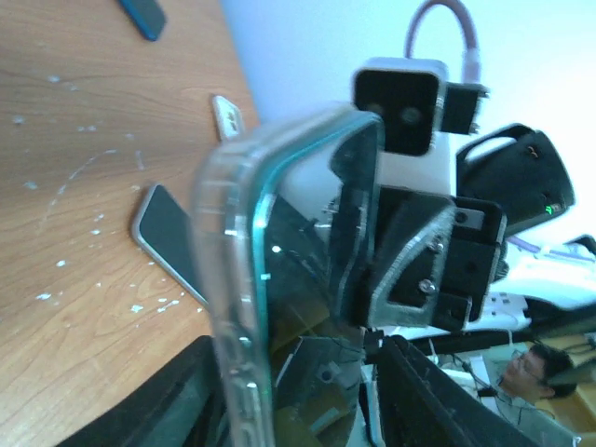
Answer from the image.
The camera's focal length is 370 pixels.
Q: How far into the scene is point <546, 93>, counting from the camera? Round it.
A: ~0.65 m
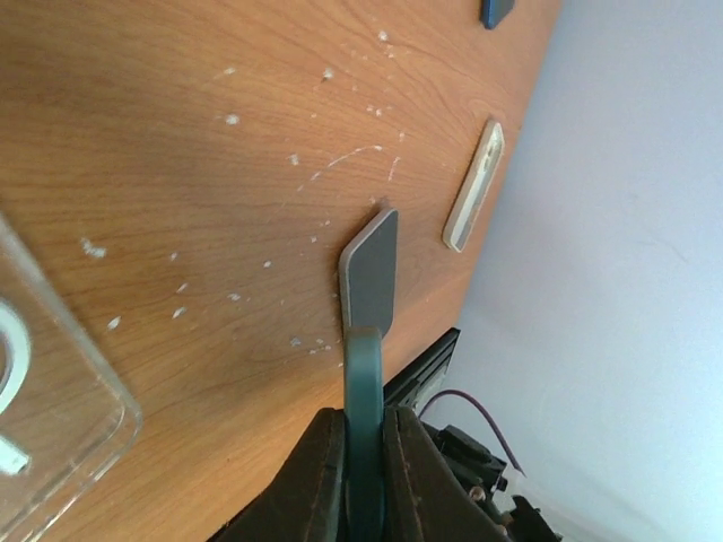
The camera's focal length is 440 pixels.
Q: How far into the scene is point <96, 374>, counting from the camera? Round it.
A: ~0.16 m
